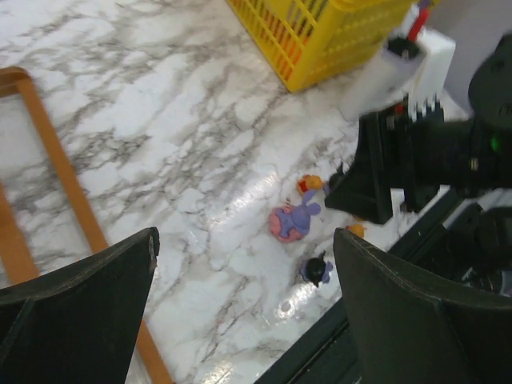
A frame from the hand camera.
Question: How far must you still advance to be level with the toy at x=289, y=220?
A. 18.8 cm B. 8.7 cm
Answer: A.

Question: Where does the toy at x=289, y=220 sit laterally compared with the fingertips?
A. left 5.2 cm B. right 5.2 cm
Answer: B.

